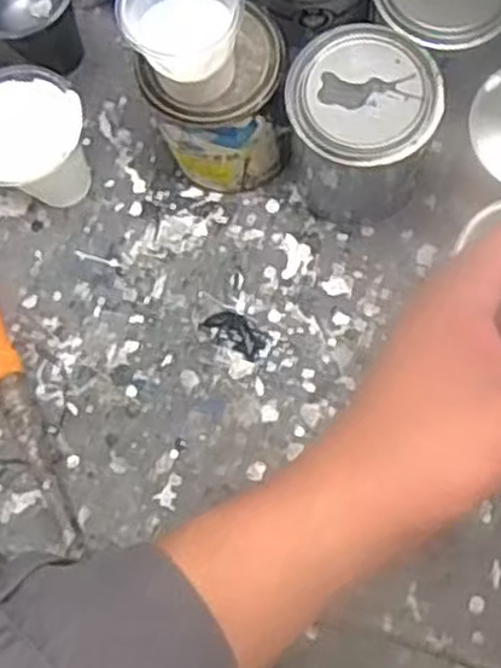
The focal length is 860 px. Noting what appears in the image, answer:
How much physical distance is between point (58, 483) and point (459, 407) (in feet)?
1.48

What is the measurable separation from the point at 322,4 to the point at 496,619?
0.47 meters

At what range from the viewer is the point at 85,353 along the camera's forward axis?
27.67 inches

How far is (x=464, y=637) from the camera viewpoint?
0.63 meters

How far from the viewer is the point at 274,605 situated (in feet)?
0.92

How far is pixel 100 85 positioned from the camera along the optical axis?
2.499 feet

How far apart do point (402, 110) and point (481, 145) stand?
0.194 feet

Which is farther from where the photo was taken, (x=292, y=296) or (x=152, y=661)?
(x=292, y=296)

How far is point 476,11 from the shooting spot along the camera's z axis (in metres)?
0.61

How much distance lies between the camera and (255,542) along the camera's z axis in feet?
0.93

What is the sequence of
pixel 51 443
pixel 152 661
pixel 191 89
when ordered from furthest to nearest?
pixel 51 443 > pixel 191 89 > pixel 152 661

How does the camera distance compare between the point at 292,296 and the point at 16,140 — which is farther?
the point at 292,296

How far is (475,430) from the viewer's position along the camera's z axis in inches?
11.02

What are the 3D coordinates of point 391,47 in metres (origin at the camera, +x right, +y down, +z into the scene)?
(0.099, -0.202, 0.585)

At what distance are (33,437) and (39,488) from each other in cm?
4.2

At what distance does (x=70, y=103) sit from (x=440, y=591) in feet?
1.46

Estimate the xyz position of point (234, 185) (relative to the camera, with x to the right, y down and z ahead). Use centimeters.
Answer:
(-1.3, -12.3, 70.5)

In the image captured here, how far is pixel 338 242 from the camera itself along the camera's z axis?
701mm

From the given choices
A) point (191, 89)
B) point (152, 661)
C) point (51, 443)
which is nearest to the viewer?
point (152, 661)

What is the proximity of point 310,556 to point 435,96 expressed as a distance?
39.2 cm

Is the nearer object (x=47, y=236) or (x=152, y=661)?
(x=152, y=661)

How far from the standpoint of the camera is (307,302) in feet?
2.27

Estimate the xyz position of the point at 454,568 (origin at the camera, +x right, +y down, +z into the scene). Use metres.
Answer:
(0.150, 0.171, 0.642)
